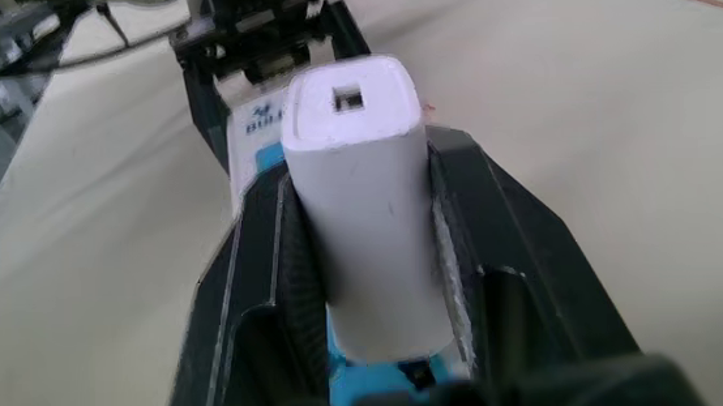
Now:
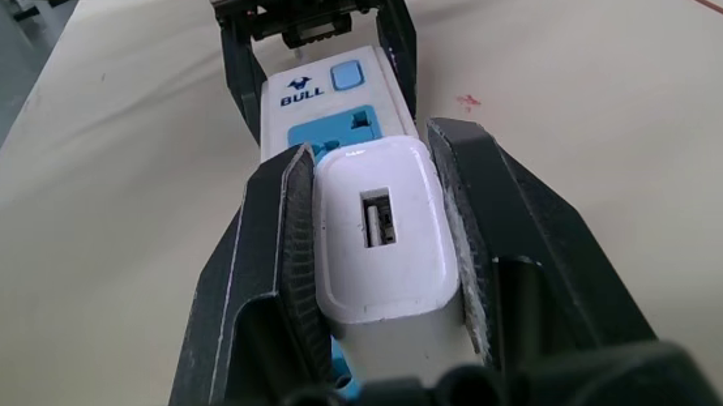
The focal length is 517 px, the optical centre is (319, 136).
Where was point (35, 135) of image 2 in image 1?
[13, 214]
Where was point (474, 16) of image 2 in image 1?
[424, 30]
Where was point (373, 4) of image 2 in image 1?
[328, 31]
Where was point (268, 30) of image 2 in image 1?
[229, 67]
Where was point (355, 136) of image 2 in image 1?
hidden
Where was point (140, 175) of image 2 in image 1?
[118, 233]
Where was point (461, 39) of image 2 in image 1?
[413, 53]
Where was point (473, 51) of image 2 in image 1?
[426, 61]
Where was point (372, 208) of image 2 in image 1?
moved
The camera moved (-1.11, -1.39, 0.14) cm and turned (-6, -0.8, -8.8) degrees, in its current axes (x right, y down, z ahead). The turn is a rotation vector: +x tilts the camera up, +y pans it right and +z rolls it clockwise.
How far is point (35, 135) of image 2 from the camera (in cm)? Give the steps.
In image 1: (13, 214)
Lens distortion: small
Corrected for the turn = (13, 214) rotated by (6, 0.8, 8.8) degrees = (20, 113)
Parallax in y = 113 - 135 = -22 px
Pixels from centre = 113 - 136 = -23 px
Depth = (focal length · move down - pixels from centre · move ahead) / parallax = (517 · (-1.39) - (-23) · 0.14) / (-22) = (-718.63 - (-3.22)) / (-22) = -715.41 / (-22) = 32.5 cm
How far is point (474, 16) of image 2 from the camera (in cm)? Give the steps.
In image 1: (424, 30)
Lens distortion: small
Corrected for the turn = (424, 30) rotated by (6, 0.8, 8.8) degrees = (454, -9)
Parallax in y = -9 - 16 = -25 px
Pixels from centre = -9 - 136 = -145 px
Depth = (focal length · move down - pixels from centre · move ahead) / parallax = (517 · (-1.39) - (-145) · 0.14) / (-25) = (-718.63 - (-20.3)) / (-25) = -698.33 / (-25) = 27.9 cm
